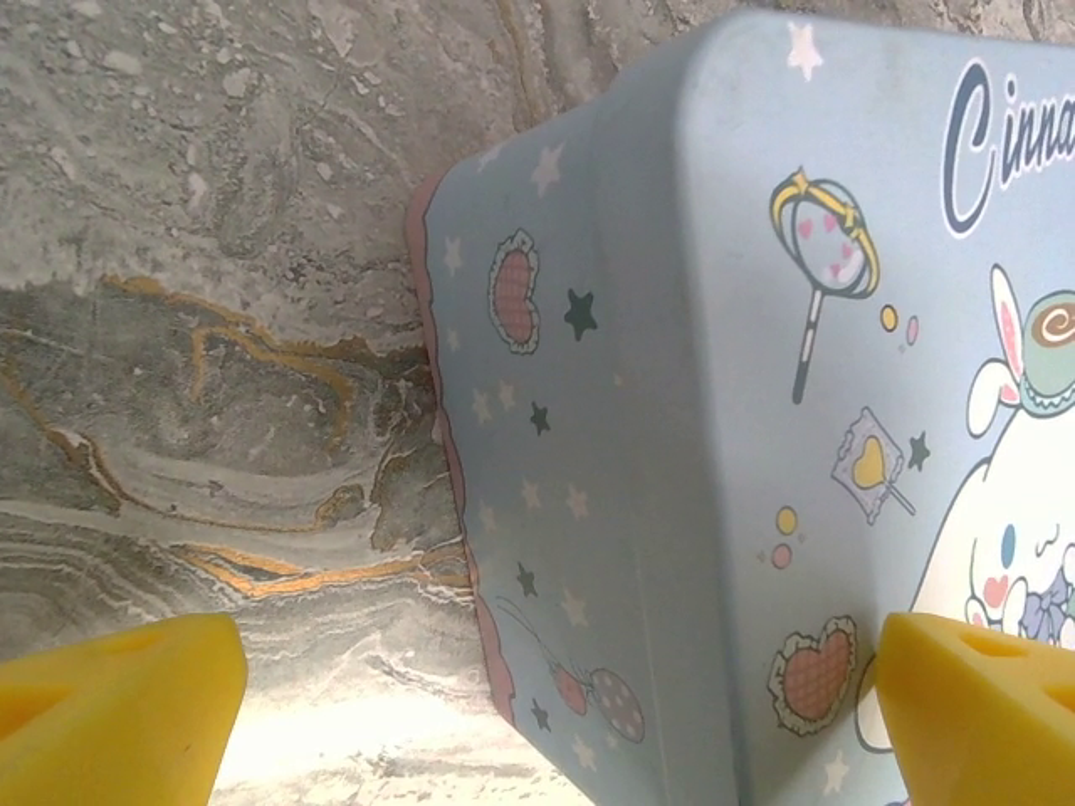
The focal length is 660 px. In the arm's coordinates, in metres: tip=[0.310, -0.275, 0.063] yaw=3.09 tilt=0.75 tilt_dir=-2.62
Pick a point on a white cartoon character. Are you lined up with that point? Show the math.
White cartoon character: at (1001, 561)
Going straight down, the gripper lands at: (555, 651)
Offset right in the image ≈ 0.072 m
Offset up in the image ≈ 0.006 m
Image right, in the arm's axes = (cos(yaw), sin(yaw)) = (cos(3.09), sin(3.09)) = (-0.999, 0.052)
Image up, in the arm's axes = (-sin(yaw), cos(yaw)) = (-0.052, -0.999)
Move = offset right * image right + offset up * image up = 0.072 * (-0.999, 0.052) + 0.006 * (-0.052, -0.999) = (-0.072, -0.002) m
Target = tip + move = (0.310, -0.275) + (-0.072, -0.002) = (0.238, -0.277) m
Length of the move = sqrt((-0.072)^2 + (-0.002)^2) = 0.072 m
Lined up (within 0.02 m)? 0.072 >= 0.02, so no
